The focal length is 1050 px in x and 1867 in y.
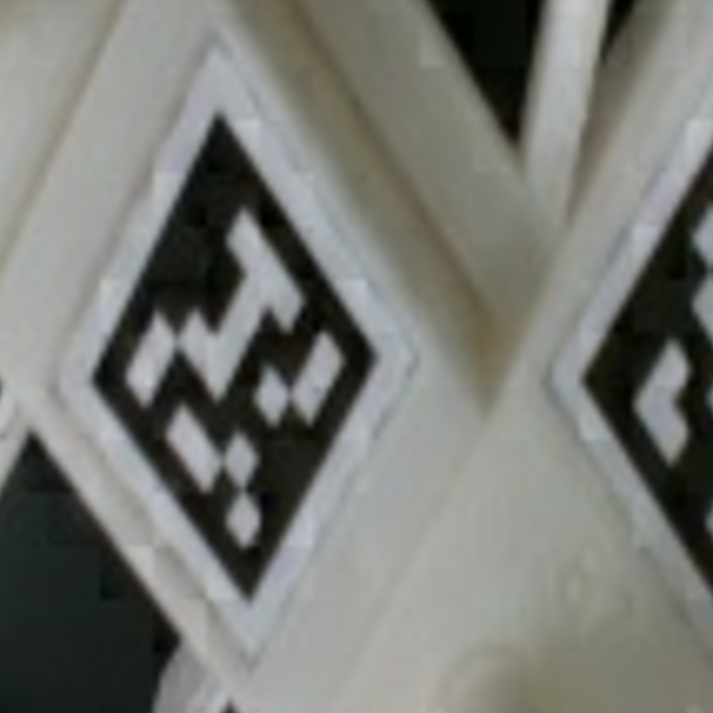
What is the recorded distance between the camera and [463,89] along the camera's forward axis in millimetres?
109

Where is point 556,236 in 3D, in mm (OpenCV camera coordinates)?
(21, -7, 109)

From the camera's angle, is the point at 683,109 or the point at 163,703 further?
the point at 163,703

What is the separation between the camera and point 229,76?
10.1cm

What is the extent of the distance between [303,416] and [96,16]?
0.028 meters

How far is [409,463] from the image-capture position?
0.106 metres

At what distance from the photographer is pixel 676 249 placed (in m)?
0.100

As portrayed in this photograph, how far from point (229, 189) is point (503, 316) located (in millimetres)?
29

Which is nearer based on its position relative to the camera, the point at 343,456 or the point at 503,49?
the point at 343,456

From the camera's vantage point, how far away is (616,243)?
0.331ft

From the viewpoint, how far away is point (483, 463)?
0.345 ft

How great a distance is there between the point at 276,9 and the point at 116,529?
3.4 cm

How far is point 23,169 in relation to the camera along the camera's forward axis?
0.103 metres

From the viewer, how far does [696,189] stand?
0.326 ft

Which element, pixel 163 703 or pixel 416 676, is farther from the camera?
pixel 163 703

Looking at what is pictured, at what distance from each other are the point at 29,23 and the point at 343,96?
30 millimetres

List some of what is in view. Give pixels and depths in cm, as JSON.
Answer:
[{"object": "chair", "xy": [229, 329], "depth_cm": 10.5}]

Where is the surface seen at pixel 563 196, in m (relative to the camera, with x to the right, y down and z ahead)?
(0.021, -0.009, 0.109)
